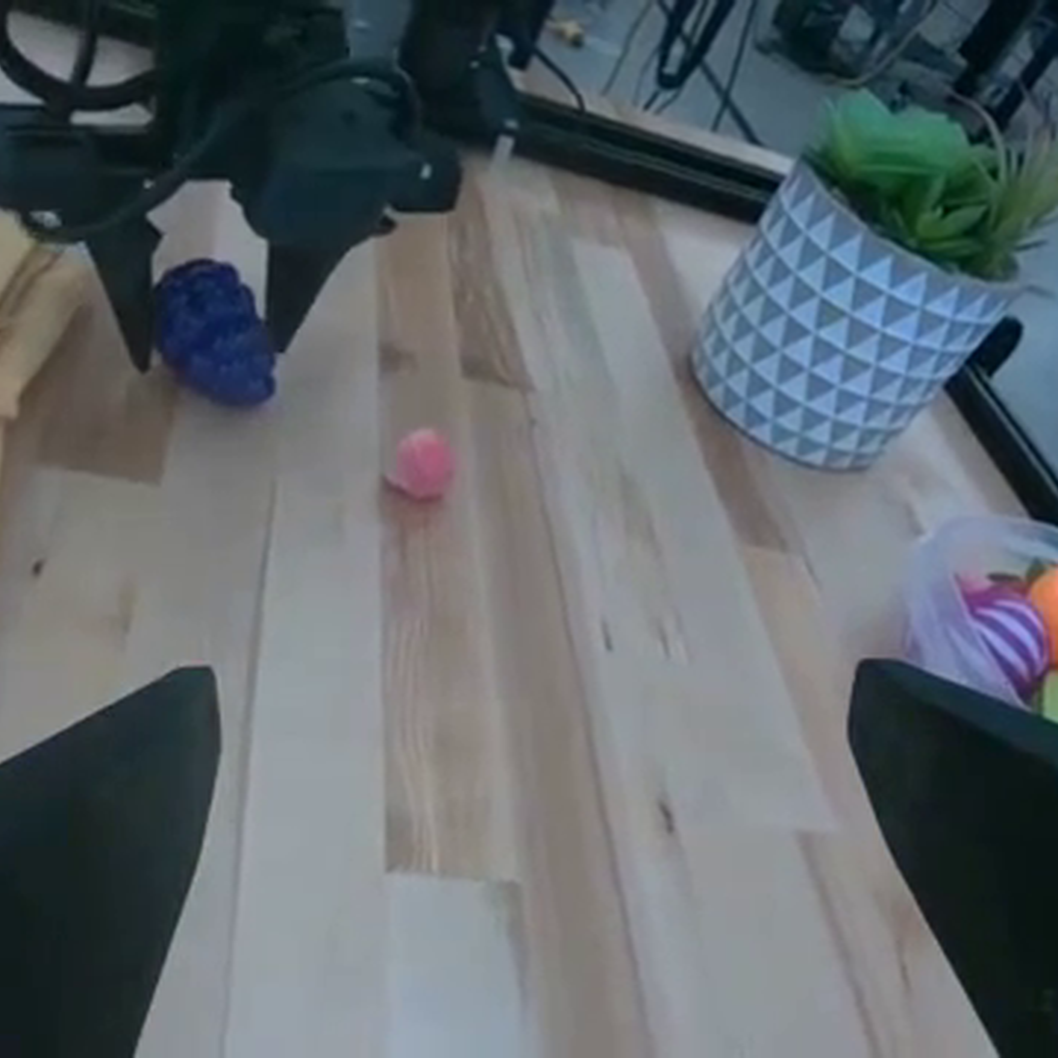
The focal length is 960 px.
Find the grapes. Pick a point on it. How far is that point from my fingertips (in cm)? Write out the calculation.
Where the fingertips would meet: at (540, 699), depth ≈ 10.9 cm
Grapes: at (216, 330), depth ≈ 38.4 cm
Forward = object depth - fingertip depth = 38.4 - 10.9 = 27.5 cm
Right of the fingertips ≈ -10.3 cm
Down from the fingertips ≈ -10.1 cm
Distance = √(forward² + right² + down²) = √(27.5² + (-10.3)² + (-10.1)²) = 31.1 cm
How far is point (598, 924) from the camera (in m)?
0.297
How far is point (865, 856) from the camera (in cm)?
35.0
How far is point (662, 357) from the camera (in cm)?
55.9
